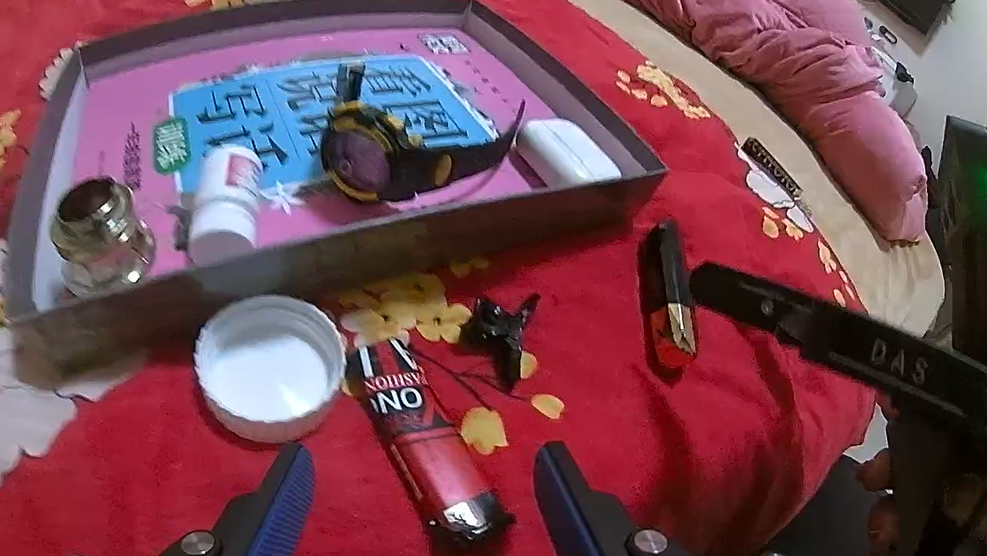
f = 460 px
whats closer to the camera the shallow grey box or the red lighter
The red lighter.
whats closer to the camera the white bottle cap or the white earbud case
The white bottle cap.
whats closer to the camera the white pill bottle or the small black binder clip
The white pill bottle.
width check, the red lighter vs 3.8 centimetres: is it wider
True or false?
False.
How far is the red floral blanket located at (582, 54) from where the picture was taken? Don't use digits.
Thirty-seven centimetres.
